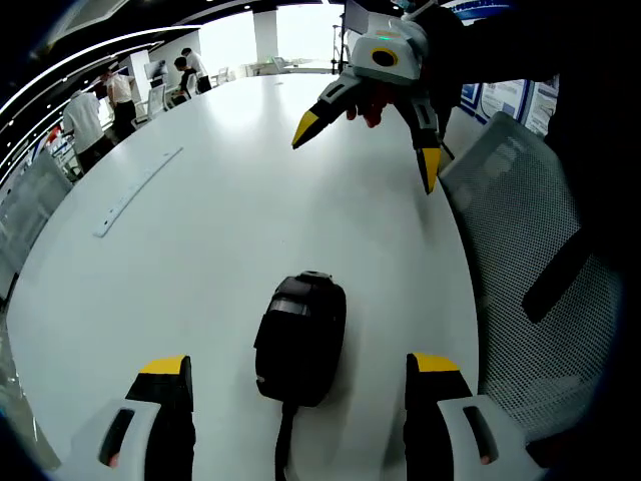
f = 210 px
* **which farther the tape measure @ <300, 336> or point <251, 372>:** Point <251, 372>
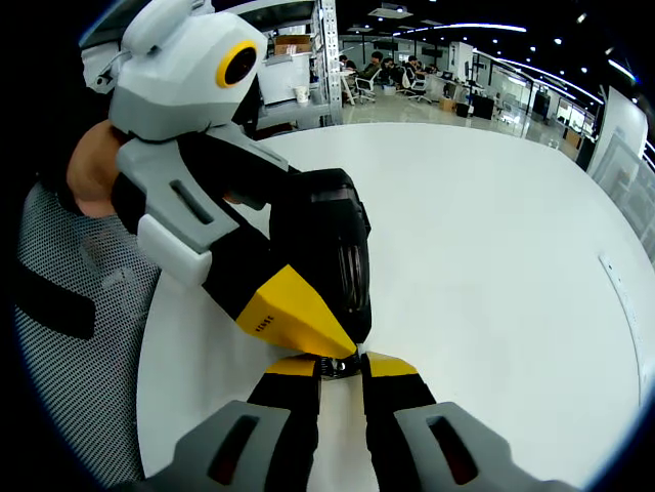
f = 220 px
* **which farther the blade hook @ <338, 364> or the tape measure @ <334, 252>:** The blade hook
